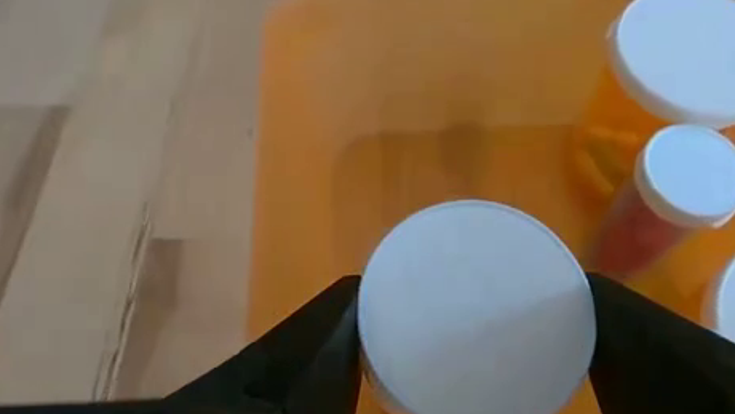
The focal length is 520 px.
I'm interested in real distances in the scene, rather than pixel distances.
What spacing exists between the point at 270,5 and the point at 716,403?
23.3cm

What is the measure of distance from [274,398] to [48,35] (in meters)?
0.24

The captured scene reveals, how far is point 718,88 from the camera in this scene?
0.13 metres

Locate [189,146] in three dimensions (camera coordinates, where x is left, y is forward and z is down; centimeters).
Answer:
(6.8, 21.1, -2.4)

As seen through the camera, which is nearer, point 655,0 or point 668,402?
point 668,402

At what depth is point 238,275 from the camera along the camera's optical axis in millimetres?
186

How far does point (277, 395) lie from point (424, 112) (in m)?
0.16

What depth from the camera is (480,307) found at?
90 millimetres

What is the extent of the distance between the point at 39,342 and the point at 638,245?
19.0cm

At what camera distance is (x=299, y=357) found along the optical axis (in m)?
0.07

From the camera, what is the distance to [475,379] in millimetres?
85

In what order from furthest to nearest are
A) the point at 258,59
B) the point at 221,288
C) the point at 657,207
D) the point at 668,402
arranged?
the point at 258,59 → the point at 221,288 → the point at 657,207 → the point at 668,402

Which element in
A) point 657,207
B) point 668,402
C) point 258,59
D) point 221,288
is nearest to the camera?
point 668,402

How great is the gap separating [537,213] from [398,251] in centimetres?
10.7

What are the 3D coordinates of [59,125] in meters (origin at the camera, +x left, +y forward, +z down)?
(0.120, 0.220, -0.032)

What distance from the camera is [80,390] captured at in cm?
17.4

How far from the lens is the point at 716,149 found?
0.402 ft

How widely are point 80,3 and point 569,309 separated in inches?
9.99

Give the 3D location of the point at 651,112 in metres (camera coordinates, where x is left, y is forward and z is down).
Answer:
(-0.078, 0.135, -0.026)

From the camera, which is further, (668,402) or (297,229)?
(297,229)

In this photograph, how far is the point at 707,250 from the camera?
17.2 cm

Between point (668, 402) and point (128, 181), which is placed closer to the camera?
point (668, 402)

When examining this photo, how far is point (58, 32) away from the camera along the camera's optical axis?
0.24 m
